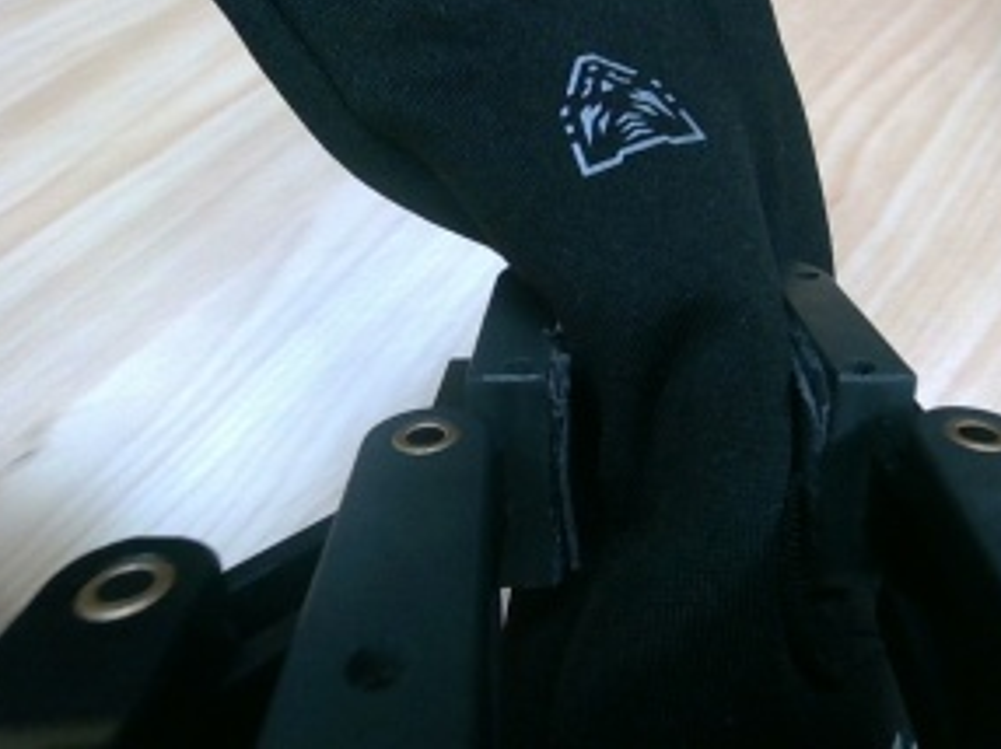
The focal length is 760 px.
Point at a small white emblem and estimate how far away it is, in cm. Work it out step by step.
Position in the image: (628, 117)
Endpoints: (561, 123), (668, 89)
Span in pixels = sqrt((668 - 561)^2 + (123 - 89)^2) = 112 px
Real span: about 1.4 cm
Depth = focal length * real span / span in pixels = 760 * 1.4 / 112 = 9.5 cm
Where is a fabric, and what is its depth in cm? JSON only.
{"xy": [635, 260], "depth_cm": 9.1}
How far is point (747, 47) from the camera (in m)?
0.12
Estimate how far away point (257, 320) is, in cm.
23.4
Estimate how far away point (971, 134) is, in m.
0.30
